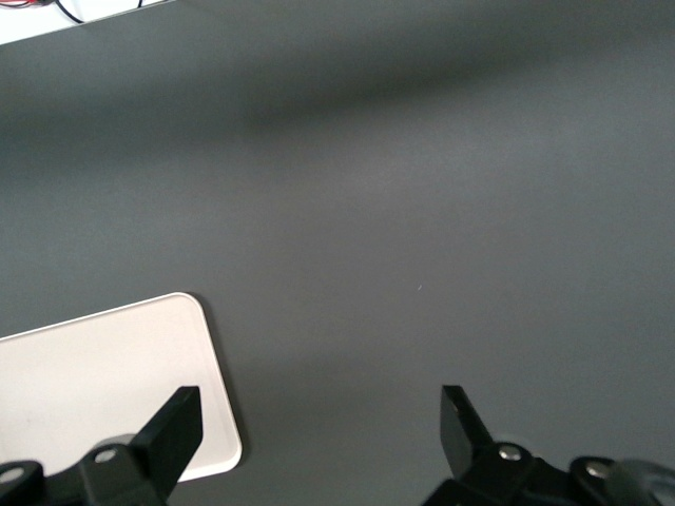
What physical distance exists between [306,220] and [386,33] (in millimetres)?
278

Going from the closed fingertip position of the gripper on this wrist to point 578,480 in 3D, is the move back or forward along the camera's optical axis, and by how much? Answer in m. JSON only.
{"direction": "back", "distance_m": 0.069}

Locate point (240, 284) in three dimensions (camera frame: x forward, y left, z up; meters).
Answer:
(0.573, 0.143, -0.043)

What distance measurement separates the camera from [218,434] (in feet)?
1.914

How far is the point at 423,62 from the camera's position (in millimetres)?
549

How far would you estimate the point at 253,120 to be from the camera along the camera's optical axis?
0.562 meters

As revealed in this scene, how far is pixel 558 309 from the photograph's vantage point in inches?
21.95

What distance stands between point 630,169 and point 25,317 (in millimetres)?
879

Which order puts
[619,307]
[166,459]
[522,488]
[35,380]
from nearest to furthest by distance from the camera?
[522,488], [166,459], [619,307], [35,380]

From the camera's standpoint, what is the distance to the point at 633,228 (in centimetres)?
54.9

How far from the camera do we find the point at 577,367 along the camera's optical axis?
561 mm

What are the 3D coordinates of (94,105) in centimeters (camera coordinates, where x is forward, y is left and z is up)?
(56.9, 35.1, 20.9)

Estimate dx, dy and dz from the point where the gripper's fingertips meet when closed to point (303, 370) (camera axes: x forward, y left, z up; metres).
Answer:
(0.421, 0.046, -0.113)

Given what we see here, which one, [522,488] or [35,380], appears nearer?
[522,488]

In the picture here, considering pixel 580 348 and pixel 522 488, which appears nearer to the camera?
pixel 522 488

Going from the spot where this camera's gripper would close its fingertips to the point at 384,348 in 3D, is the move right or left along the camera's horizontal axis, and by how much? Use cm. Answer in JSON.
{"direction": "right", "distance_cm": 6.9}

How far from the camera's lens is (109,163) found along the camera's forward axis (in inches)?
22.53

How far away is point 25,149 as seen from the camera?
0.576 metres

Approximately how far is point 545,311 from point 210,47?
1.938 ft

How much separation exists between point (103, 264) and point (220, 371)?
0.228 metres

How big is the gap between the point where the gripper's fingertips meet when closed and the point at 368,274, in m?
0.414

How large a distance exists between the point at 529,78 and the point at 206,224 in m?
0.487

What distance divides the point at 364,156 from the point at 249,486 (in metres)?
0.502

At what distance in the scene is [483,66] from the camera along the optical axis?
547mm

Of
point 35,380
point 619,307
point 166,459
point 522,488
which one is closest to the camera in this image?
point 522,488

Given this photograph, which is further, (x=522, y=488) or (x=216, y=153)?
(x=216, y=153)

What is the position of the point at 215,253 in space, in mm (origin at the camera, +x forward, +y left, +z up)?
(572, 178, 0)
